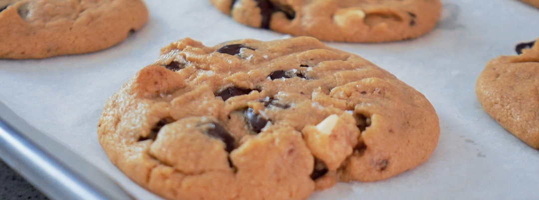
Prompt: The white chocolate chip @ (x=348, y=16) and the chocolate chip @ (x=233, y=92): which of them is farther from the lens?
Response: The white chocolate chip.

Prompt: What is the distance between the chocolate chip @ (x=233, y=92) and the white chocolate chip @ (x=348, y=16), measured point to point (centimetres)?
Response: Approximately 7.2 centimetres.

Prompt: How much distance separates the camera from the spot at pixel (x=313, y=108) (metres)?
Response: Approximately 0.161 metres.

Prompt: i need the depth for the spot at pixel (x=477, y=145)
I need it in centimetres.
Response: Approximately 17.6 centimetres.

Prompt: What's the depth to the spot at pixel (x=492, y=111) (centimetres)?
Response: Approximately 18.6 centimetres.

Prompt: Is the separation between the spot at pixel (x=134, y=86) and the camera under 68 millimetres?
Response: Nope.

